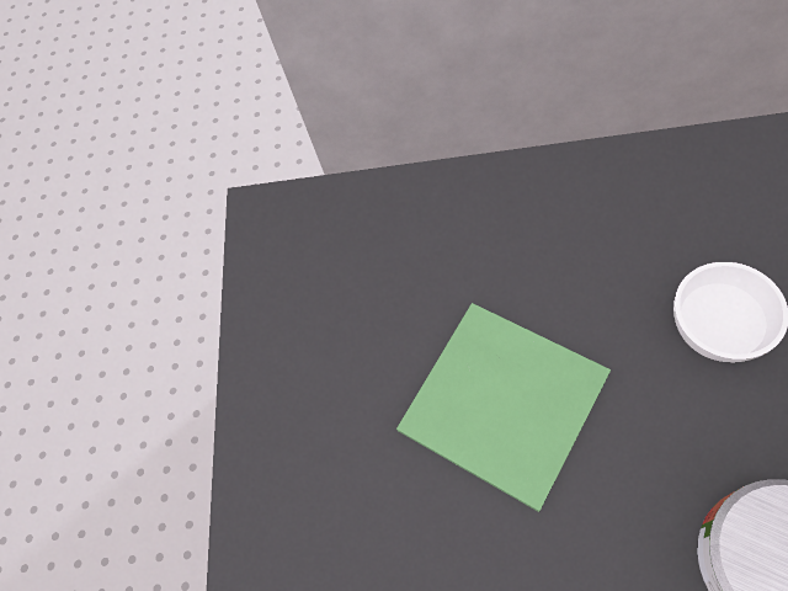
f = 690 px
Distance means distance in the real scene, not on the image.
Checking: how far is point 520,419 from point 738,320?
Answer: 161mm
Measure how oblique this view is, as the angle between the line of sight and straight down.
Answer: 26°
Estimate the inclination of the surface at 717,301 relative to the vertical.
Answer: 90°
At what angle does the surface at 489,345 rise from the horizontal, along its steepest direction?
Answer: 0°
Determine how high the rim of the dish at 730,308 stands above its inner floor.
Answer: 18mm
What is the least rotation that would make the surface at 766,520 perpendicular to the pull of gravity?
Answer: 0°
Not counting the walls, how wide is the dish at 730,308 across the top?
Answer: 63mm
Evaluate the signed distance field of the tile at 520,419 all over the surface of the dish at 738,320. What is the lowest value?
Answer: 51mm
